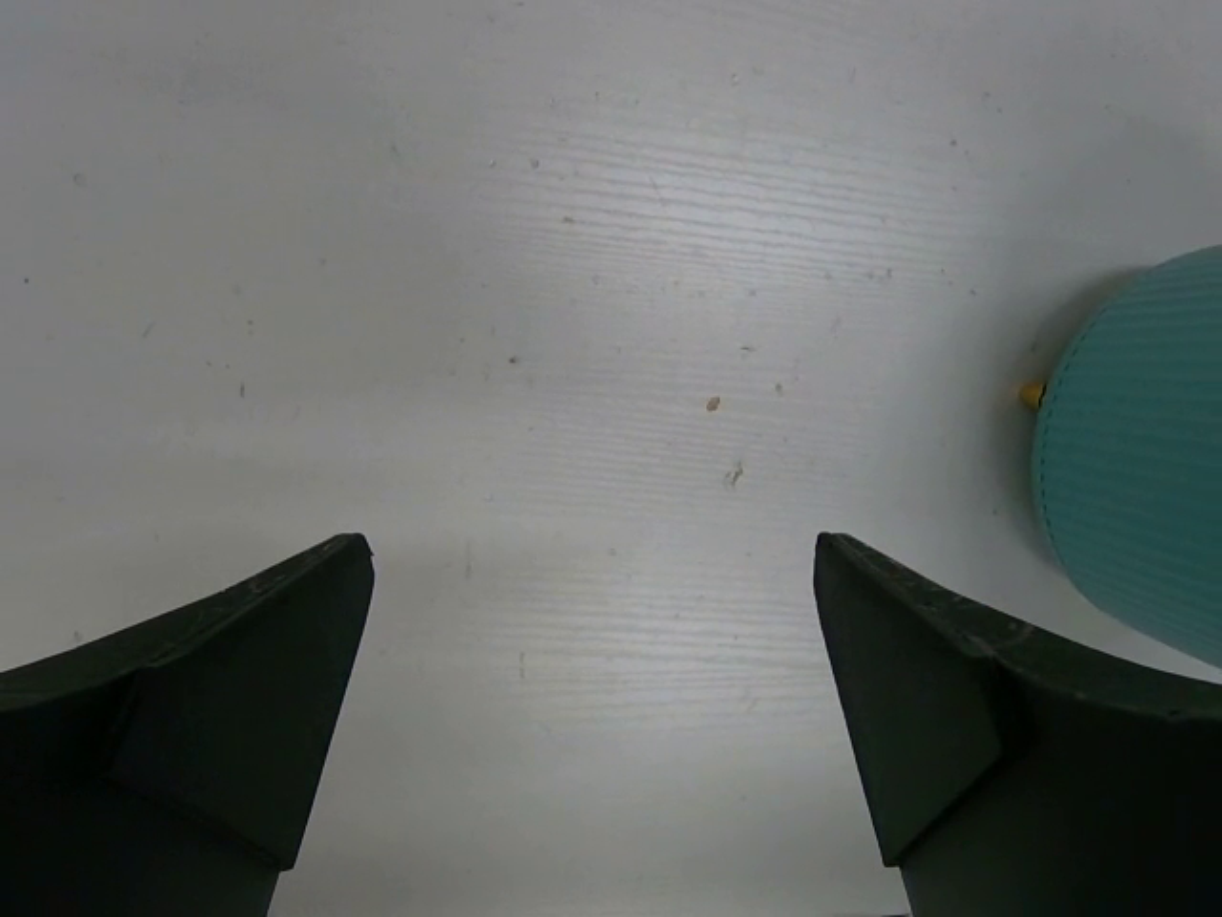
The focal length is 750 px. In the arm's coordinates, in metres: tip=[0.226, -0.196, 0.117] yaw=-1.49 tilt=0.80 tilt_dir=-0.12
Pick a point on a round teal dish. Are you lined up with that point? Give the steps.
Round teal dish: at (1127, 463)
Going straight down, the gripper lands at: (537, 483)
Gap right in the image: about 0.172 m
Gap up in the image: about 0.009 m
Image right, in the arm's axes = (cos(yaw), sin(yaw)) = (cos(-1.49), sin(-1.49)) = (0.081, -0.997)
Image up, in the arm's axes = (-sin(yaw), cos(yaw)) = (0.997, 0.081)
Move = gap right * image right + gap up * image up = 0.172 * (0.081, -0.997) + 0.009 * (0.997, 0.081) = (0.023, -0.171) m
Target = tip + move = (0.226, -0.196) + (0.023, -0.171) = (0.249, -0.367) m
Length of the move = sqrt(0.023^2 + (-0.171)^2) = 0.173 m
Lined up (within 0.02 m)? 0.173 >= 0.02, so no
